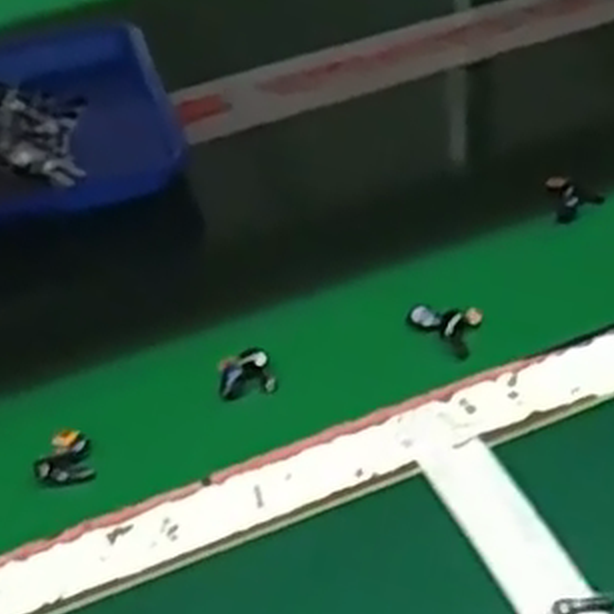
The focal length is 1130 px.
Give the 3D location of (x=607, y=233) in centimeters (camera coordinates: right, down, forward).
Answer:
(19.2, -4.7, 72.0)

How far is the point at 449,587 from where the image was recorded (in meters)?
0.52

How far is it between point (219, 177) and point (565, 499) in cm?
113.3

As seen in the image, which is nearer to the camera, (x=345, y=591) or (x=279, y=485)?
(x=345, y=591)

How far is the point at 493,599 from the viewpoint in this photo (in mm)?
513

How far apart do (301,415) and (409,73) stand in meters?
0.37

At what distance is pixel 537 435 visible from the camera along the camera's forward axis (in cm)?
59.0

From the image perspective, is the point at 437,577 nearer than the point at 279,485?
Yes

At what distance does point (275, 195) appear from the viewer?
5.492 feet

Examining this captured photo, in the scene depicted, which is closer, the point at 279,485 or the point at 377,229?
the point at 279,485

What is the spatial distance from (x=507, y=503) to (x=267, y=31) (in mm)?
924

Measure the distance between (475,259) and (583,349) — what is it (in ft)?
0.32

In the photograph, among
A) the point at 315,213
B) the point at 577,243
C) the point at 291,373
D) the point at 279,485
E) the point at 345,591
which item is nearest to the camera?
the point at 345,591

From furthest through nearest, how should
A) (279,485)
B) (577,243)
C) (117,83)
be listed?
(117,83)
(577,243)
(279,485)

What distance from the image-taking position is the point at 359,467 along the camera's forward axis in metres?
0.58

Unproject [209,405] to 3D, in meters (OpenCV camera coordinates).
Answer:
(-0.054, 0.054, 0.624)

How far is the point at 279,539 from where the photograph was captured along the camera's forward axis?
55.6 cm

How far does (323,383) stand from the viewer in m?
0.63

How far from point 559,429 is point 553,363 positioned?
48 millimetres

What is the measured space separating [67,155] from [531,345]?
1.212ft

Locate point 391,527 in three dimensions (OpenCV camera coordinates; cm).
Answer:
(4.1, 10.8, 55.1)

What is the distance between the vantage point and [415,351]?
0.65m

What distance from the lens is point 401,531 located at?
55.0 cm
